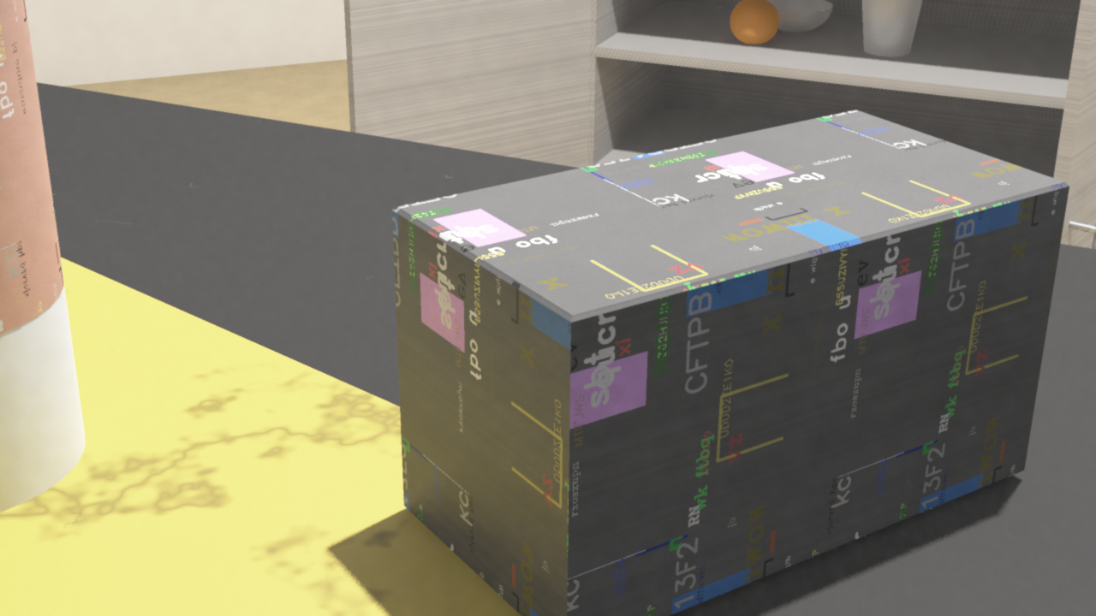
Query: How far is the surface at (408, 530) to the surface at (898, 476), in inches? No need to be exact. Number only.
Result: 4
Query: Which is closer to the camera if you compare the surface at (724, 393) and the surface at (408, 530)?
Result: surface at (724, 393)
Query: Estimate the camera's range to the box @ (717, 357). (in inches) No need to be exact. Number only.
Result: 11
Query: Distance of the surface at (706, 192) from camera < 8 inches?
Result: no
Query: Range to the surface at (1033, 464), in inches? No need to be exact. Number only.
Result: 13
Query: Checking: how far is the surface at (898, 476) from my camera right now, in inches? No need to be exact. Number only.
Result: 12
